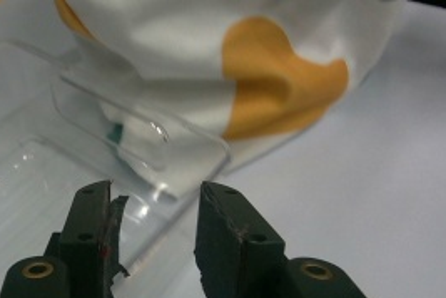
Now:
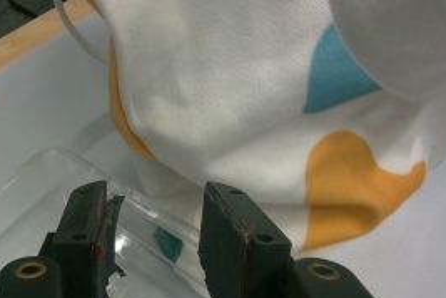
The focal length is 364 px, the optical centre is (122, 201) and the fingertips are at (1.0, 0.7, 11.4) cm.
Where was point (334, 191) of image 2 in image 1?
[249, 63]
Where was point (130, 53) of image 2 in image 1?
out of view
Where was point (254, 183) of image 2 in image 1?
[174, 51]
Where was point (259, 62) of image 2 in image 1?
out of view
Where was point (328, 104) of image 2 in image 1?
out of view
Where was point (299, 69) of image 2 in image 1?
out of view
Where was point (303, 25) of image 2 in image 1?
out of view
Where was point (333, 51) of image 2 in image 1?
out of view
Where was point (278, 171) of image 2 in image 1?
[196, 43]
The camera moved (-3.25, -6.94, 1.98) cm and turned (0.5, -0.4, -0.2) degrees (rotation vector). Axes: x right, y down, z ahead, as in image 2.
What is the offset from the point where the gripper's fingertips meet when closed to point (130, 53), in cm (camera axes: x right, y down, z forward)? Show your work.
Match in image 1: out of view, so can't triangulate
Estimated depth ≈ 14.7 cm
Right of the camera = (x − centre x) × depth / focal length = (130 − 122) × 14.7 / 364 = 0.3 cm
Down from the camera = (y − centre y) × depth / focal length = (53 − 201) × 14.7 / 364 = -6.0 cm
Offset = (right, down, depth) − fingertips = (0.3, -6.0, 14.7) − (1.0, 0.7, 11.4) = (-0.7, -6.7, 3.3) cm
Would closing now pinch that exact spot? no
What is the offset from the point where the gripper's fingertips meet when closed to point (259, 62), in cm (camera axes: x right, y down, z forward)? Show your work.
Match in image 1: out of view, so can't triangulate
Estimated depth ≈ 14.0 cm
Right of the camera = (x − centre x) × depth / focal length = (259 − 122) × 14.0 / 364 = 5.3 cm
Down from the camera = (y − centre y) × depth / focal length = (62 − 201) × 14.0 / 364 = -5.3 cm
Offset = (right, down, depth) − fingertips = (5.3, -5.3, 14.0) − (1.0, 0.7, 11.4) = (4.3, -6.0, 2.6) cm
Would closing now pinch that exact spot? no
